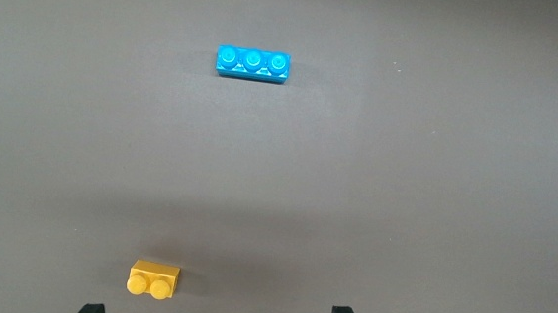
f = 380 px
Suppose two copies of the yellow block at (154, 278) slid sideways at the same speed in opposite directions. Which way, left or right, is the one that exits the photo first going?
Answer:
left
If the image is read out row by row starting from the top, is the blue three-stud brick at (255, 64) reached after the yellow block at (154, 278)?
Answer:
no
